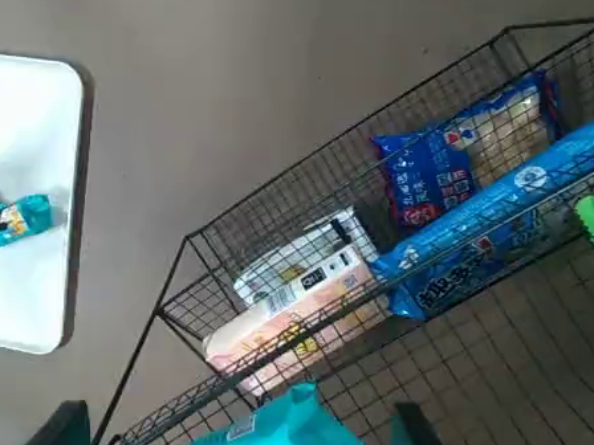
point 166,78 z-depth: 61.5 cm
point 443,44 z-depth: 58.2 cm
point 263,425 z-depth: 25.0 cm
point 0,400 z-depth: 68.7 cm
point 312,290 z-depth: 41.8 cm
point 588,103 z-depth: 57.4 cm
